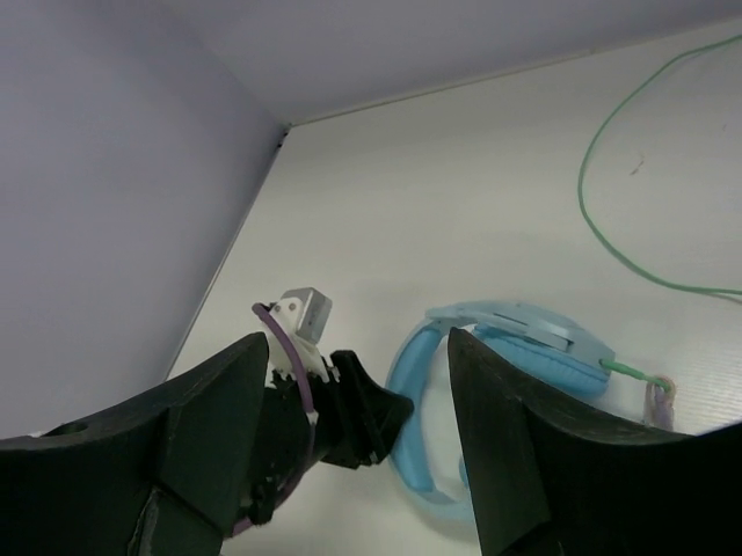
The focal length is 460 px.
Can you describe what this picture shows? A pair of light blue headphones with a green cable lies on a pale surface, with dark gripper fingers in the foreground and a black and white device with a purple cable beside them.
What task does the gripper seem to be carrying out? Reaching for the headphones, perhaps to pick them up
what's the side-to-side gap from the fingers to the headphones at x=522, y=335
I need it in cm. right 12.1 cm
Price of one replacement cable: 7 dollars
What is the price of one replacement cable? 7 dollars
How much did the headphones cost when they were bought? The photo doesn't show what the headphones cost, so I can't tell.
